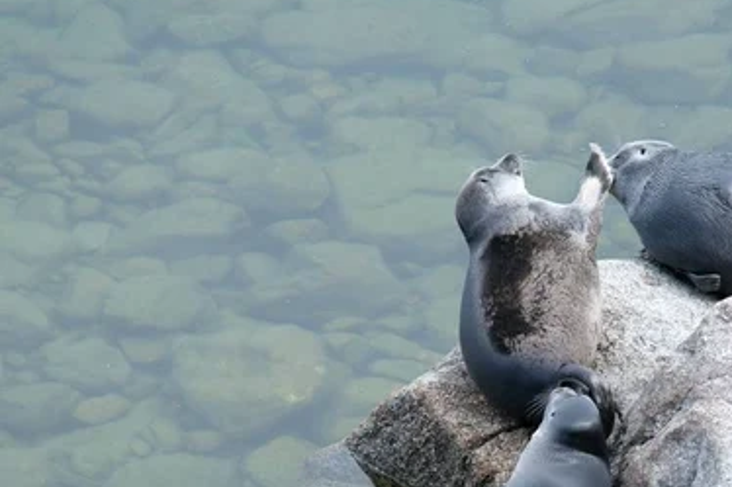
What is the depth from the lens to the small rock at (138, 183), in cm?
2101.6
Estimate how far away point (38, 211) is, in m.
20.625
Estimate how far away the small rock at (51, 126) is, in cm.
2205.5
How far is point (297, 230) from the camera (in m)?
20.203
